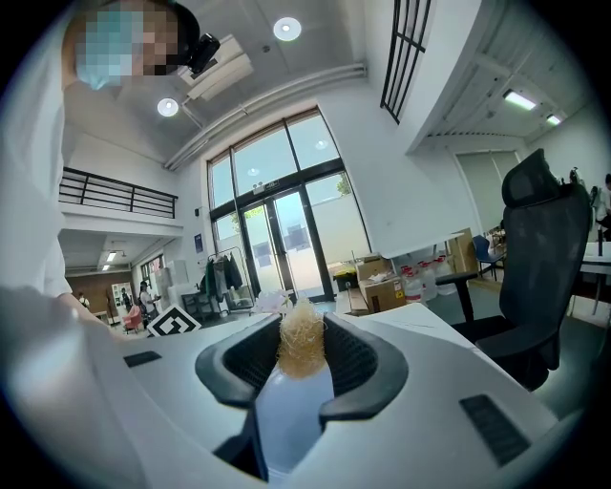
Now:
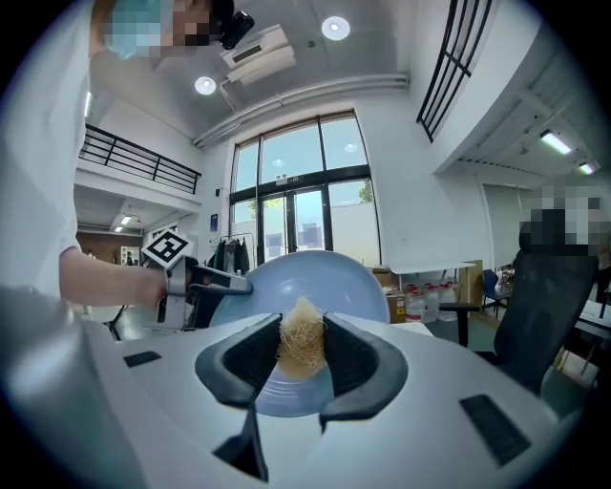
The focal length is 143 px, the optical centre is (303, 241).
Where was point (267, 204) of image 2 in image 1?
[249, 215]
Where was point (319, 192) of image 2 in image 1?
[297, 193]
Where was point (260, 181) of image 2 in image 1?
[237, 194]
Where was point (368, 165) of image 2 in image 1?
[340, 158]
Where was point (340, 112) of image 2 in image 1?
[305, 111]
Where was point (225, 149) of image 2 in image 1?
[198, 168]
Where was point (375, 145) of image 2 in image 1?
[344, 137]
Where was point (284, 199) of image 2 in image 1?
[264, 206]
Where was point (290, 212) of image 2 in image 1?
[273, 219]
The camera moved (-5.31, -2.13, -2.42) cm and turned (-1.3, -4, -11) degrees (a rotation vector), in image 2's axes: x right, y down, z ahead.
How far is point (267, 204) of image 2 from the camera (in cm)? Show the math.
Match in image 1: (249, 215)
Lens distortion: small
Corrected for the turn = (249, 215) rotated by (1.3, 4, 11) degrees = (266, 204)
Disparity in x = 266 − 267 = -1 px, too small to triangulate
Estimated depth ≈ 325.5 cm
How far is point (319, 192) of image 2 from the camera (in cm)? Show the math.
Match in image 1: (297, 193)
Lens distortion: small
Corrected for the turn = (297, 193) rotated by (1.3, 4, 11) degrees = (317, 190)
Disparity in x = 317 − 319 = -2 px, too small to triangulate
Estimated depth ≈ 289.0 cm
